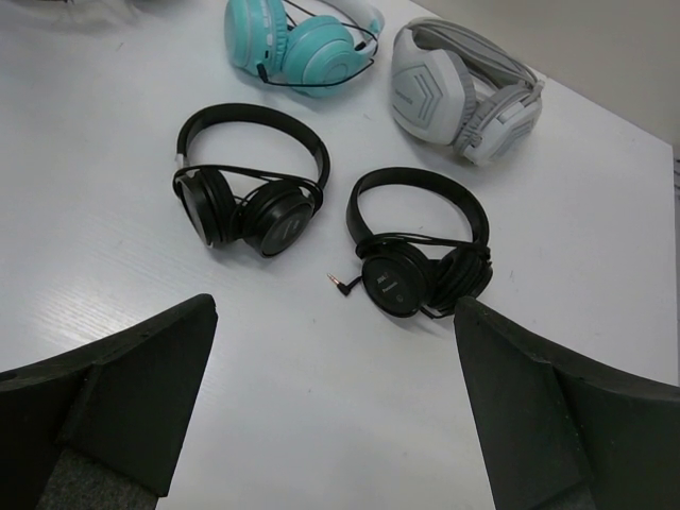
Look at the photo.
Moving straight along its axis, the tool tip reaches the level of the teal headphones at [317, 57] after 34.5 cm.
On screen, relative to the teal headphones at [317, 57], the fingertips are lower.
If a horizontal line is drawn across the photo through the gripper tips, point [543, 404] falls below it.
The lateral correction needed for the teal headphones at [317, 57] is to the left.
